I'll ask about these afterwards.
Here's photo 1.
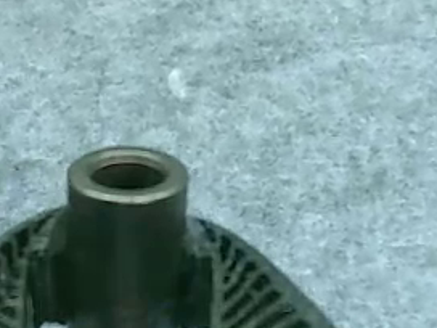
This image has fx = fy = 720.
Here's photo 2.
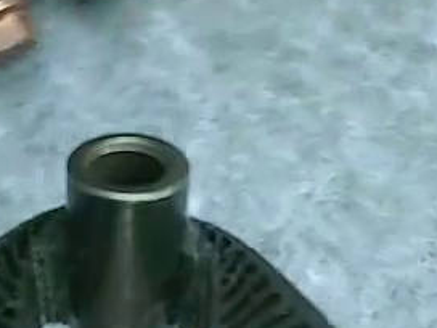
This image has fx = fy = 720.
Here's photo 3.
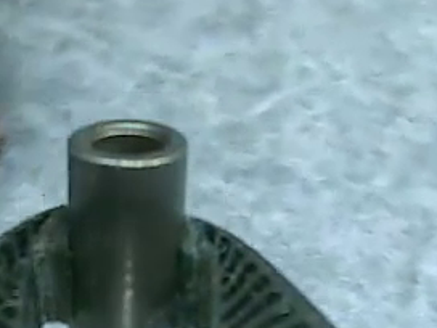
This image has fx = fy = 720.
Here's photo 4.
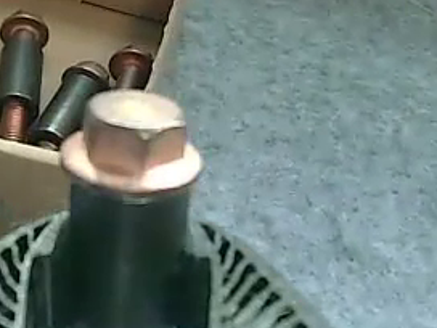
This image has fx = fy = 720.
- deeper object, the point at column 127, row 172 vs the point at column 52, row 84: the point at column 52, row 84
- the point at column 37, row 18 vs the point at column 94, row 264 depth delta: 0.190 metres
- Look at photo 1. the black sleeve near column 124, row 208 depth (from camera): 0.104 metres
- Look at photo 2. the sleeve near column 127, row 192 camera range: 0.104 metres
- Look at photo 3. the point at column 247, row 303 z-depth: 0.105 metres
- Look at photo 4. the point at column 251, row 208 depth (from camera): 0.275 metres
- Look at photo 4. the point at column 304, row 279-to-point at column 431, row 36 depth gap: 0.122 metres
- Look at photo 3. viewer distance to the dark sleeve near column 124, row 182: 0.104 metres
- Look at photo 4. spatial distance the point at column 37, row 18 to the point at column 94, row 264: 0.213 metres
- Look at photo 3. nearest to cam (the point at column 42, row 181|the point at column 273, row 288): the point at column 273, row 288
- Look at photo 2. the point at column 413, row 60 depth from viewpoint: 0.174 metres
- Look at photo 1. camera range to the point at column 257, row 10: 0.209 metres
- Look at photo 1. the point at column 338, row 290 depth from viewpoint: 0.189 metres
